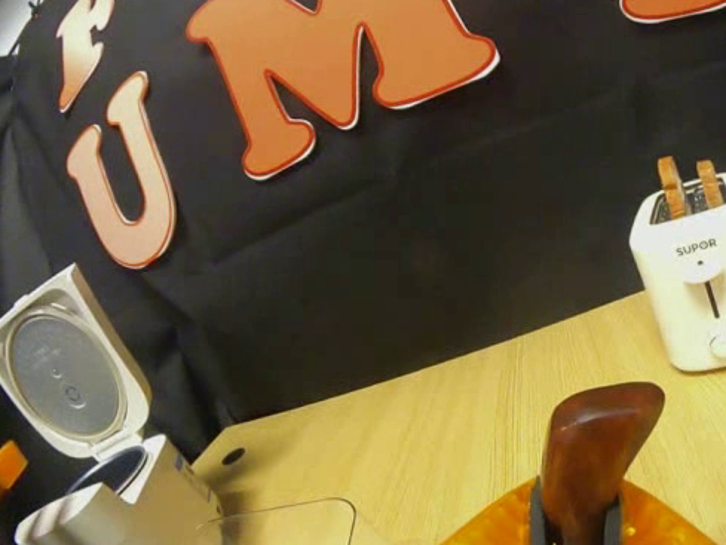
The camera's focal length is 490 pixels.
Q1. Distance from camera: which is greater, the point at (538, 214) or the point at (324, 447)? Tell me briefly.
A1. I'd go with the point at (324, 447).

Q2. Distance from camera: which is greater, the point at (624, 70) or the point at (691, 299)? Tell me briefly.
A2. I'd go with the point at (624, 70).

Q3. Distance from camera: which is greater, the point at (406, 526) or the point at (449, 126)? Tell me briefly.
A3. I'd go with the point at (449, 126).

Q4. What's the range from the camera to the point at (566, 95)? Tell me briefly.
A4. 18.1 inches.

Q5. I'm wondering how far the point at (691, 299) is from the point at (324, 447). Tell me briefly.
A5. I'd say 20.4 inches.

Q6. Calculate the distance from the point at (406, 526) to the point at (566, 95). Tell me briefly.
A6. Roughly 20.7 inches in a straight line.

